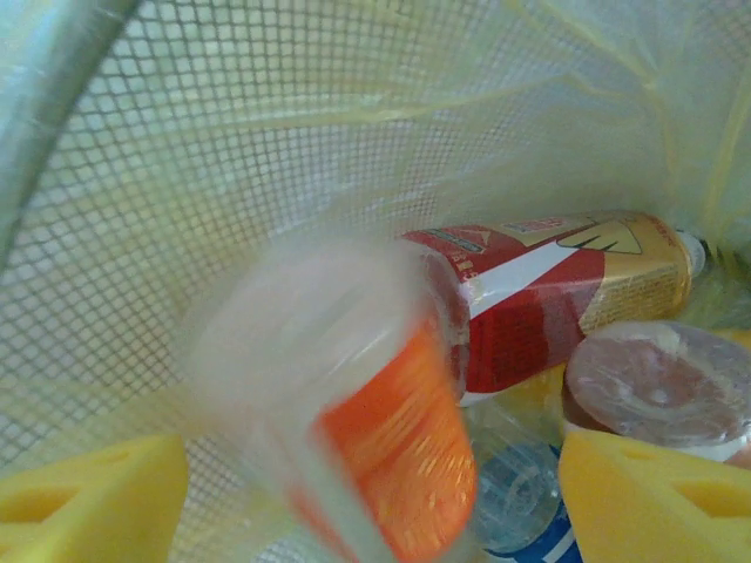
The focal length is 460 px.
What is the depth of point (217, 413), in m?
0.134
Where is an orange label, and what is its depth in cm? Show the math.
Position in the image: (387, 470)
Edge pixels: (374, 377), (464, 523)
Size in pixels = √((464 − 374)² + (523 − 377)²) = 172 px
True size ≈ 4.9 cm
Distance from the camera = focal length × true size / size in pixels = 460 × 4.9 / 172 = 13.1 cm
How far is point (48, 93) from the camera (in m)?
0.080
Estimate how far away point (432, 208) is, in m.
0.178
